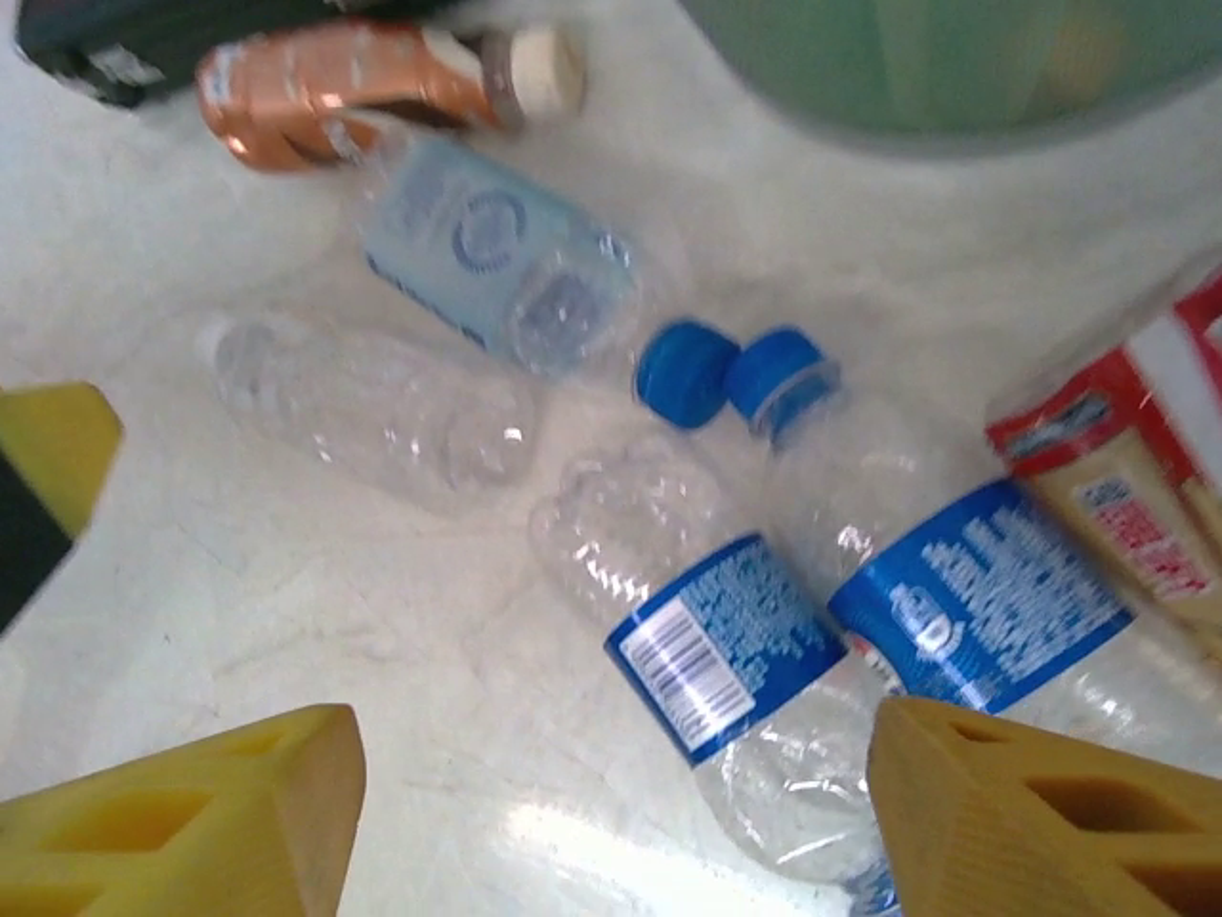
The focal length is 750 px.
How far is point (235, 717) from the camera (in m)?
0.350
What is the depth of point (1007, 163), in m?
0.225
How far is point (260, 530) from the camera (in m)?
0.358
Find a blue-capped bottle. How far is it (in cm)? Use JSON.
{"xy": [957, 587], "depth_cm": 16.5}
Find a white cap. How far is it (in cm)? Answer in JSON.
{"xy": [545, 56], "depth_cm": 27.7}
